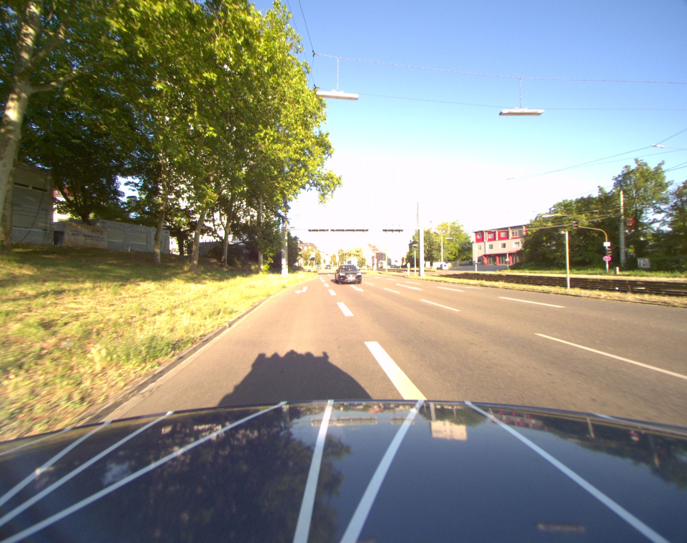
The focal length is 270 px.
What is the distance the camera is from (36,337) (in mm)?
4708

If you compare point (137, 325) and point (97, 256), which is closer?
point (137, 325)

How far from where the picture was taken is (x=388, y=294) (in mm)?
14693

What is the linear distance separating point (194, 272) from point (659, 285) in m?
30.3

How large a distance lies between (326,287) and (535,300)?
12674 millimetres

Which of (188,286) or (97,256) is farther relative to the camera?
(97,256)

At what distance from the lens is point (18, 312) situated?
19.6 feet

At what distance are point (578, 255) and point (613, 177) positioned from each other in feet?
37.6

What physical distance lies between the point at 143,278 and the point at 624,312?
1930 cm

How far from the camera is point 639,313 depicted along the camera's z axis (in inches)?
343

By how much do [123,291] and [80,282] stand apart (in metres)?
1.36

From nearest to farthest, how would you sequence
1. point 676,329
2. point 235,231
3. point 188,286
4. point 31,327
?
1. point 31,327
2. point 676,329
3. point 188,286
4. point 235,231

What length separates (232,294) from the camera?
14585 mm

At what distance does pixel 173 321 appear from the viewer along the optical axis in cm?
773

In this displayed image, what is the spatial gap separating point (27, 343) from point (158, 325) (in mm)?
2683

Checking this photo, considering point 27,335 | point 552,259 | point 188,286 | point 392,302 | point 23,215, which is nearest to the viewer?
point 27,335

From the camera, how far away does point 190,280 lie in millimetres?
15980

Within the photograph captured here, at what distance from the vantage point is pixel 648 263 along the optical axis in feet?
112

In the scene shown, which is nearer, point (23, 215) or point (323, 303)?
point (323, 303)

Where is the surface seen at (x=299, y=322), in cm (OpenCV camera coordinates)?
(-137, 155, 813)

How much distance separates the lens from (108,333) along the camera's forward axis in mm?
5712

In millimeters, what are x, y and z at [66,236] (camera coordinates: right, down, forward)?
(-20576, -2551, 18687)

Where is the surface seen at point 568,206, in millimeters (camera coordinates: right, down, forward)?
(37846, -10961, 46727)
